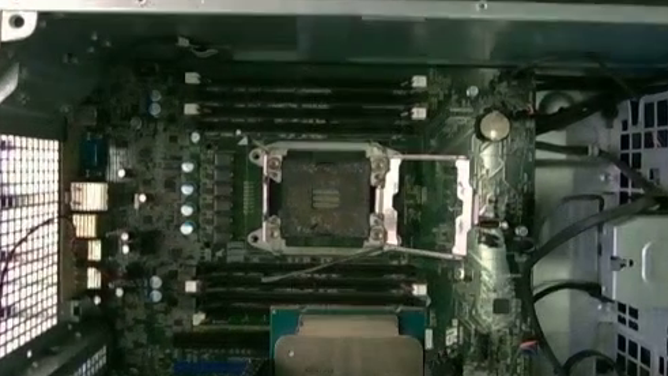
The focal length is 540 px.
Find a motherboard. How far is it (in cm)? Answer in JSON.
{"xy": [271, 188], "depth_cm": 36.4}
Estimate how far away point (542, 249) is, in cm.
33.4
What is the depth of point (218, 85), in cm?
36.3
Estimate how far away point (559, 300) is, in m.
0.383
